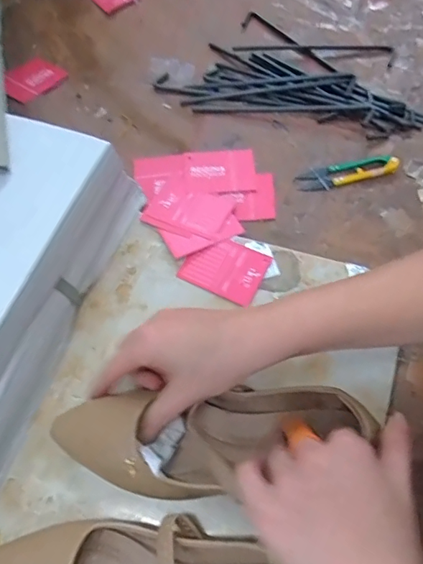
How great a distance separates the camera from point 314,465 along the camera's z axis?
27.9 centimetres

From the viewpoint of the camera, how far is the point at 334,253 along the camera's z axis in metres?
0.469

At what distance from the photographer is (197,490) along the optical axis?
35.2 centimetres

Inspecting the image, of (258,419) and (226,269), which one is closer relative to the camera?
(258,419)

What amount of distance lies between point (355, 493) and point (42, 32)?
642 millimetres

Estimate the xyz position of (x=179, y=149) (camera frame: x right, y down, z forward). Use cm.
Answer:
(-3.4, -14.3, 53.6)

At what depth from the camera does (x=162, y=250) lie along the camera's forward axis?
18.37 inches

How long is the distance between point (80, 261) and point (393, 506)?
12.19 inches

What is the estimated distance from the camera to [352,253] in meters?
0.466

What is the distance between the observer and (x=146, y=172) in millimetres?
525

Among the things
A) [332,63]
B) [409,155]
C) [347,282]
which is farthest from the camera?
[332,63]

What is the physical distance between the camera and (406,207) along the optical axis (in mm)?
485

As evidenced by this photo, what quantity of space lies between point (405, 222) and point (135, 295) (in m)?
0.267

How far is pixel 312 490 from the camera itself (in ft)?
0.891

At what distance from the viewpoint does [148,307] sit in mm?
444

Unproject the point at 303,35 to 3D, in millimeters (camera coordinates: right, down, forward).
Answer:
(115, -307, 611)

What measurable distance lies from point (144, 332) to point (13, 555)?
0.175 metres

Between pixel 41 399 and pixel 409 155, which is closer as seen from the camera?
pixel 41 399

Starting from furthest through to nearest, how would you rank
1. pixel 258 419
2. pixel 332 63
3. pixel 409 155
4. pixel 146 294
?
pixel 332 63 > pixel 409 155 > pixel 146 294 > pixel 258 419

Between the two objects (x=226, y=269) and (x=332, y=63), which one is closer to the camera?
(x=226, y=269)

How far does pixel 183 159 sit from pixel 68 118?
0.510 ft

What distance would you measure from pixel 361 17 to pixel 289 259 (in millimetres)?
379

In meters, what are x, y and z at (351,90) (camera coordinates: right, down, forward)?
(0.154, -0.211, 0.541)
